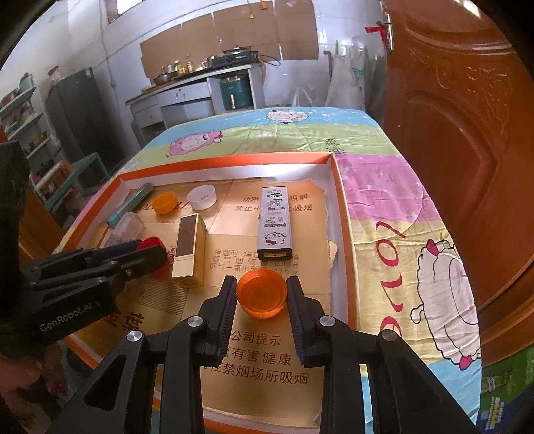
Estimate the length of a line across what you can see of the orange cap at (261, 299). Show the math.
Actual span ≈ 3.0 cm
Endpoints: (261, 268), (261, 319)
Span in pixels = 319 - 268 = 51 px
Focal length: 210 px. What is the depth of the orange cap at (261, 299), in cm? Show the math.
Distance from the camera = focal length × actual span / span in pixels = 210 × 3.0 / 51 = 12.4 cm
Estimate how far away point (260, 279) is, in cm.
12.0
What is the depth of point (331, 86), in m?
1.115
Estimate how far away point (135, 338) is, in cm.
6.1
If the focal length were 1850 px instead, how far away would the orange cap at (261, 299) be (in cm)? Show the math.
Distance from the camera = focal length × actual span / span in pixels = 1850 × 3.0 / 51 = 108.8 cm
